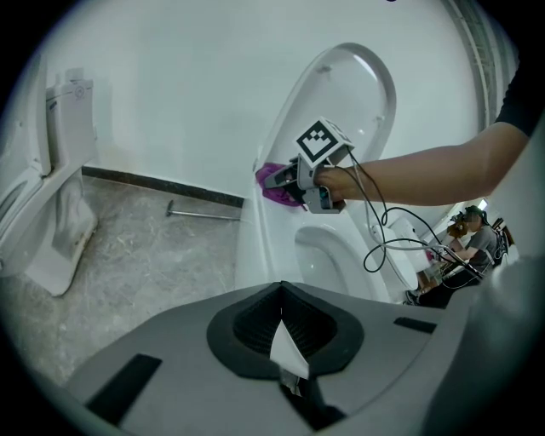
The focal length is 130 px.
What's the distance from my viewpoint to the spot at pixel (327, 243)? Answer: 44.6 centimetres
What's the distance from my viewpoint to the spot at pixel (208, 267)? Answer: 56.6 centimetres
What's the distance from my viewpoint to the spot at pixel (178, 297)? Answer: 41.9 centimetres
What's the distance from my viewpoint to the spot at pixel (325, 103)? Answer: 29.2 centimetres
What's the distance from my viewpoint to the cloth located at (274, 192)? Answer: 30.6 centimetres
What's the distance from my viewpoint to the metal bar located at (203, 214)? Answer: 76.1 centimetres
